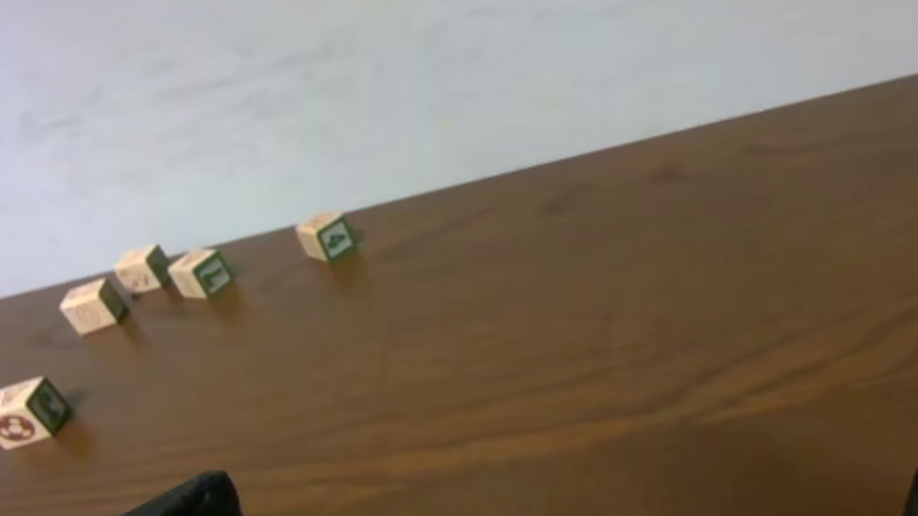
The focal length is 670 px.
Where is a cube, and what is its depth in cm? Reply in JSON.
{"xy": [25, 411], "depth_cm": 40.9}
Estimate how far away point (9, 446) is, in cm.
42.0
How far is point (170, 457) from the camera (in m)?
0.378
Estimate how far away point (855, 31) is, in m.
0.557
